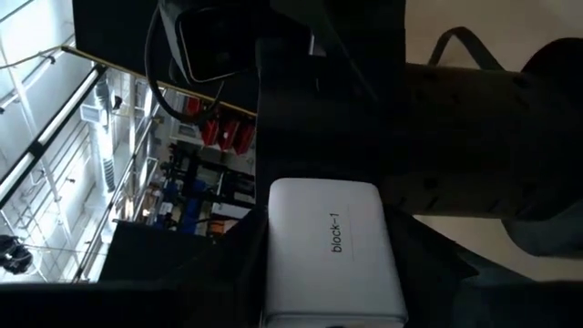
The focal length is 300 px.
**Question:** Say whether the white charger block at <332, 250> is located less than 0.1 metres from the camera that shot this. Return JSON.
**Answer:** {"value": true}

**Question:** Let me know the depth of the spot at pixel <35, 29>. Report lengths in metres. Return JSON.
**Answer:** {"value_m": 2.92}

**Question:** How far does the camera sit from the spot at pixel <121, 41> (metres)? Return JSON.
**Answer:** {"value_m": 1.24}

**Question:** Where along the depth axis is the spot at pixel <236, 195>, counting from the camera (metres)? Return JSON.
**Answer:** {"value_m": 3.56}

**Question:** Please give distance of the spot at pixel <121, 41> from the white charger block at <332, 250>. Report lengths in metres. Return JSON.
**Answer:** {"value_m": 1.48}

